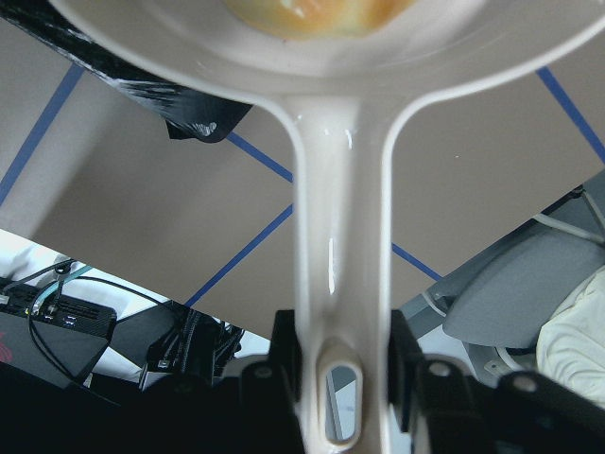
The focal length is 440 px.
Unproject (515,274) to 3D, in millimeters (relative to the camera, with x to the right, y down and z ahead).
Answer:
(509, 121, 1096)

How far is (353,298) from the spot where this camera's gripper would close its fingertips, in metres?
0.02

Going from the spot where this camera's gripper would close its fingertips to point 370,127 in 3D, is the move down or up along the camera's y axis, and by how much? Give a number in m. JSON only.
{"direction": "up", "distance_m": 0.071}

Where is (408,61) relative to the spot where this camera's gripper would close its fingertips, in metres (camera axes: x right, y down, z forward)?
(0.031, -0.110, 0.031)

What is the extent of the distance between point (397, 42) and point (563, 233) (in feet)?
3.38

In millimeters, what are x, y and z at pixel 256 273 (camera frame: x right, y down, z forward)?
(-65, 58, 535)

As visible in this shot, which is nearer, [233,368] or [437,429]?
[437,429]

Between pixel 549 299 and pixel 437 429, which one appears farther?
pixel 549 299

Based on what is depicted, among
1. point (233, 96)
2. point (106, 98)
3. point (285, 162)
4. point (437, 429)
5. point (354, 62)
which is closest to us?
point (437, 429)

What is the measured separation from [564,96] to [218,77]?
0.39m

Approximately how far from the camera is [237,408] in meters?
0.10

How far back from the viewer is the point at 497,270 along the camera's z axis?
108.9cm

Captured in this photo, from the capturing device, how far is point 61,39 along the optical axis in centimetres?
25.1

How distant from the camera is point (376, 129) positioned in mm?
143

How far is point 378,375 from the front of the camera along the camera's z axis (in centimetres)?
13.9

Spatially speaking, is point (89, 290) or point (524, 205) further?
point (89, 290)

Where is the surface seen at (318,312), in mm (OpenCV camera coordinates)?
(3, 29, 148)

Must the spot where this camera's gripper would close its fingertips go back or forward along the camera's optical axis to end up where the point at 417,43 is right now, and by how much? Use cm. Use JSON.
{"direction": "forward", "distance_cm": 2.9}

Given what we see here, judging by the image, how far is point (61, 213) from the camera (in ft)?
1.47

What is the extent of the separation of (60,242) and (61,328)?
184 millimetres

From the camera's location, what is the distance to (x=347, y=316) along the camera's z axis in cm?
14.9

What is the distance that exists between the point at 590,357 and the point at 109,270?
3.869ft

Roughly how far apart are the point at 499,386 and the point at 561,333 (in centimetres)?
129.3

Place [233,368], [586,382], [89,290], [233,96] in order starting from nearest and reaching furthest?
[233,368] < [233,96] < [89,290] < [586,382]

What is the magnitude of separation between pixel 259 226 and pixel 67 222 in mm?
198

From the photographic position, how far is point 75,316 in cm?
60.7

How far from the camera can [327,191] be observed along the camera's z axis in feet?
0.48
